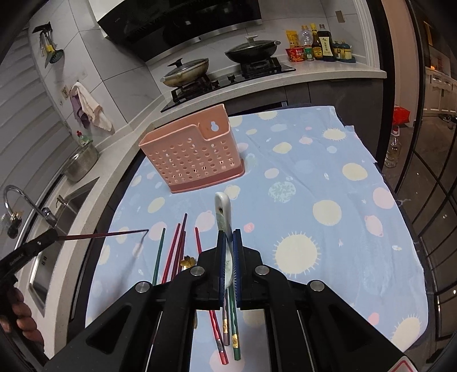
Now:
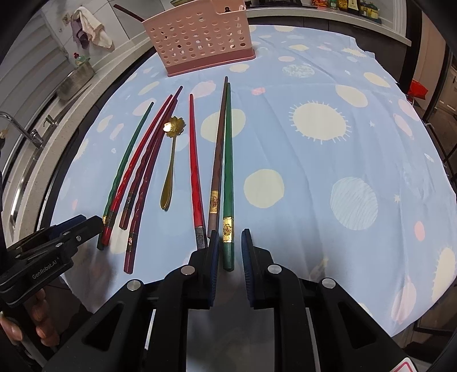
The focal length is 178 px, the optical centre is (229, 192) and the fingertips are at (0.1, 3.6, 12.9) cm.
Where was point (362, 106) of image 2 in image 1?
[335, 223]
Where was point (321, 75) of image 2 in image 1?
[301, 192]
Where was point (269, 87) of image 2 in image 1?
[257, 219]
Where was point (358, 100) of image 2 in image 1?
[333, 215]
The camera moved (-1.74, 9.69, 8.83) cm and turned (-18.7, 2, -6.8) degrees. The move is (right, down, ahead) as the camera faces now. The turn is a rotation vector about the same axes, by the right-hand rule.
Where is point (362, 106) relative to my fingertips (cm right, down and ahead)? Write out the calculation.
In image 1: (335, 223)
Lens distortion: too large to triangulate
Depth: about 15.9 cm
Right of the camera: about 16.9 cm
Down from the camera: about -10.9 cm
Offset = (right, down, depth) - fingertips = (16.9, -10.9, 15.9) - (0.1, 3.6, 12.9) = (16.8, -14.5, 3.0) cm
Is that point where the fingertips would close? no
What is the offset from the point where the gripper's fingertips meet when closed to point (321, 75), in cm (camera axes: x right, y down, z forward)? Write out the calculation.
In image 1: (301, 192)
Lens distortion: too large to triangulate
Depth: about 20.1 cm
Right of the camera: about 14.1 cm
Down from the camera: about -18.0 cm
Offset = (right, down, depth) - fingertips = (14.1, -18.0, 20.1) - (0.1, 3.6, 12.9) = (14.0, -21.6, 7.2) cm
Is that point where the fingertips would close? no
